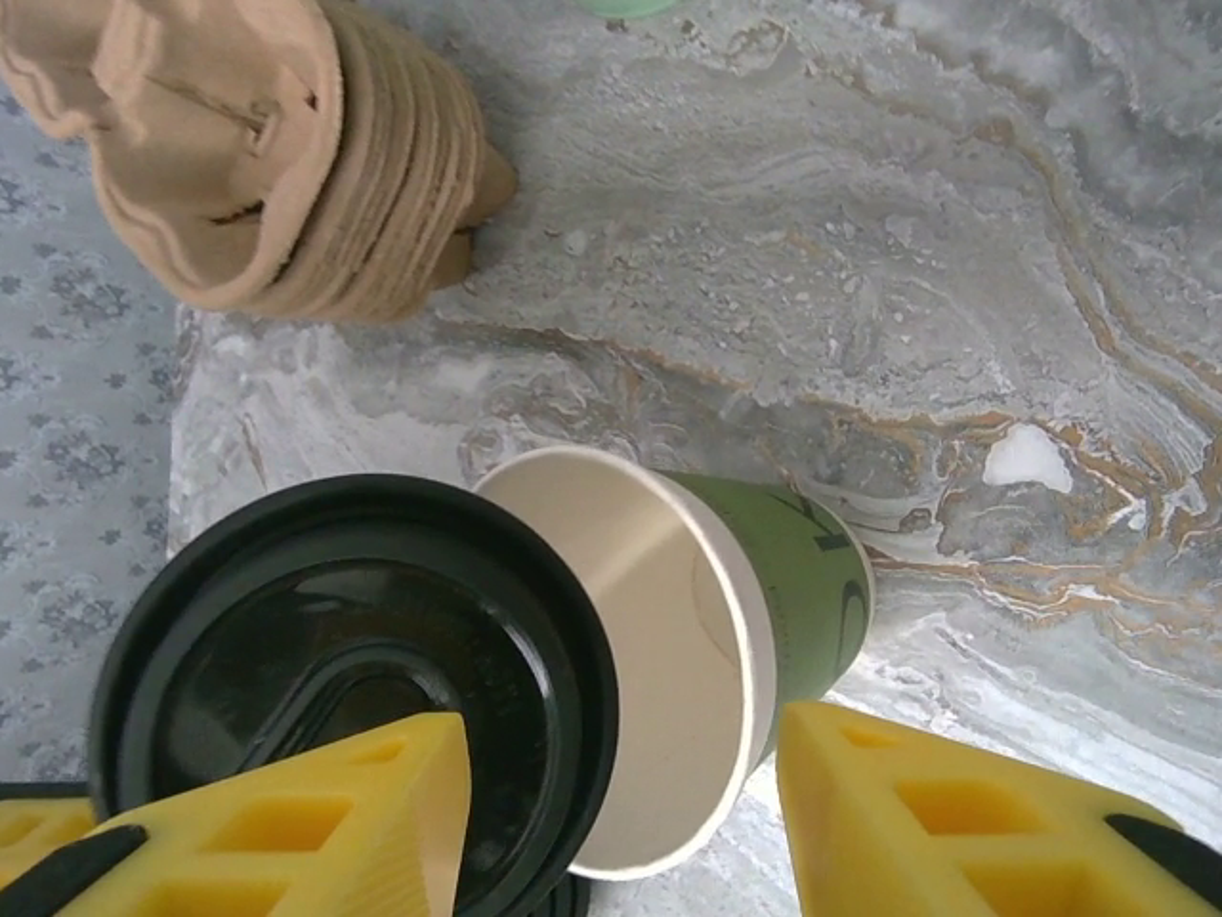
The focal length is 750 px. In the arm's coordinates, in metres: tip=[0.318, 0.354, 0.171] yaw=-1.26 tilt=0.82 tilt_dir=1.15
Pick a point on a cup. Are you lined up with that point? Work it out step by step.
Cup: pixel (728, 587)
Going straight down, the gripper lands at: (953, 602)
Gap right in the picture ≈ -0.009 m
Gap up in the picture ≈ 0.014 m
Picture right, in the arm's axes = (cos(yaw), sin(yaw)) = (cos(-1.26), sin(-1.26)) = (0.306, -0.952)
Picture up, in the arm's axes = (-sin(yaw), cos(yaw)) = (0.952, 0.306)
Move = gap right × picture right + gap up × picture up = -0.009 × (0.306, -0.952) + 0.014 × (0.952, 0.306) = (0.011, 0.013) m
New position = tip + move = (0.318, 0.354) + (0.011, 0.013) = (0.329, 0.367) m
Distance to move = √(0.011² + 0.013²) = 0.017 m
Lined up (within 0.02 m)? 0.017 < 0.02, so yes
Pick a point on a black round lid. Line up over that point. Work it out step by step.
Black round lid: pixel (358, 602)
Going straight down, the gripper lands at: (953, 602)
Gap right in the picture ≈ -0.052 m
Gap up in the picture ≈ 0.015 m
Picture right, in the arm's axes = (cos(yaw), sin(yaw)) = (cos(-1.26), sin(-1.26)) = (0.306, -0.952)
Picture up, in the arm's axes = (-sin(yaw), cos(yaw)) = (0.952, 0.306)
Move = gap right × picture right + gap up × picture up = -0.052 × (0.306, -0.952) + 0.015 × (0.952, 0.306) = (-0.002, 0.054) m
New position = tip + move = (0.318, 0.354) + (-0.002, 0.054) = (0.316, 0.408) m
Distance to move = √((-0.002)² + 0.054²) = 0.054 m
Lined up already (within 0.02 m)? 0.054 ≥ 0.02, so no
